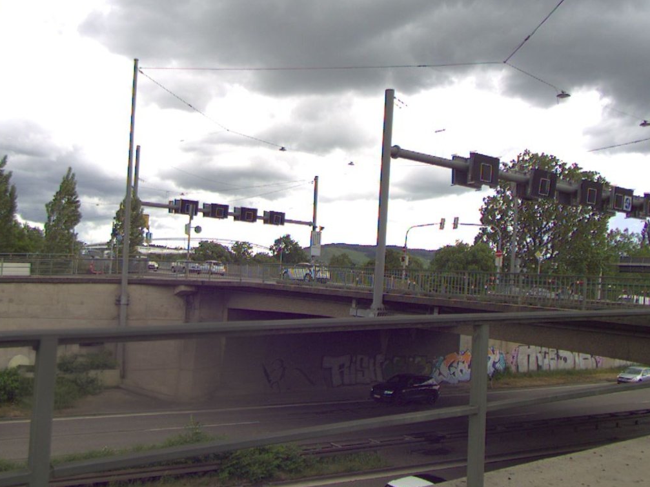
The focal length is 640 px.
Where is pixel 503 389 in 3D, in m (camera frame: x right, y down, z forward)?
(12.40, 9.99, 47.09)

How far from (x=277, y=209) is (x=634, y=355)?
44.1 metres

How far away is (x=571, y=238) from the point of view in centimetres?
8404

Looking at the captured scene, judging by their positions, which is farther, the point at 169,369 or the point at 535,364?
the point at 535,364

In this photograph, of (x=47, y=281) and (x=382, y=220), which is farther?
(x=47, y=281)

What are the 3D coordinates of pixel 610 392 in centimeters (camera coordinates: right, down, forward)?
(2024, 1036, 4885)

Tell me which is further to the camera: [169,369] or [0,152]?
[0,152]

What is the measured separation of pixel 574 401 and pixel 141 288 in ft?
94.1

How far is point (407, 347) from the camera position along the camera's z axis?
48016mm

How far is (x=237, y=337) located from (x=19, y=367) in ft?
42.4

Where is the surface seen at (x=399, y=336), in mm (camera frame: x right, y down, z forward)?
(5299, 6526, 47469)

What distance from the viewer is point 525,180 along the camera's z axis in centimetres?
3140

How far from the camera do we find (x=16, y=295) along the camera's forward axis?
100ft

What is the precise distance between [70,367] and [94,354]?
1.43 m

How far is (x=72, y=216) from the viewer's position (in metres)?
43.2

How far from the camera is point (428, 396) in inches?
1645

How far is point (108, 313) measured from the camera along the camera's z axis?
33617 millimetres

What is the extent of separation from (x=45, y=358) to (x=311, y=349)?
17.3 meters

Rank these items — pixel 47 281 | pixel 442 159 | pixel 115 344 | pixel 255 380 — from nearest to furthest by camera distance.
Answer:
pixel 442 159 → pixel 47 281 → pixel 115 344 → pixel 255 380

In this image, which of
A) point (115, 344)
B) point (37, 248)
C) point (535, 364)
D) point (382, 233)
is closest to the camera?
point (382, 233)

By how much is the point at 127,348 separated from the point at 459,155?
19877 millimetres

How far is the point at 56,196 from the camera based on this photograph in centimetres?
4243

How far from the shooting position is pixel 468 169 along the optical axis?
93.6ft
